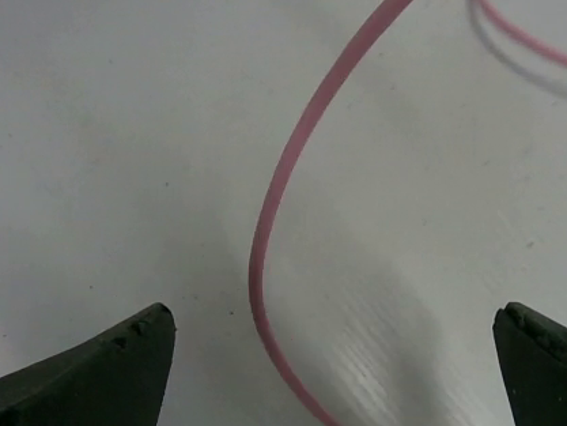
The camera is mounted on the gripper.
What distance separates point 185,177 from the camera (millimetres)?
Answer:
That's 227 millimetres.
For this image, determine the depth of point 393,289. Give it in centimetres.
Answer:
21.1 centimetres or so.
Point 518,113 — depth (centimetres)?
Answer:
The camera is 22.7 centimetres from point 518,113.
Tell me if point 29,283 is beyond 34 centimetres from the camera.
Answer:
No.
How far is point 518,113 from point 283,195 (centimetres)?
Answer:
Best guess: 10.9 centimetres.
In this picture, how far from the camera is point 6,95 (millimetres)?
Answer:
About 240 millimetres.
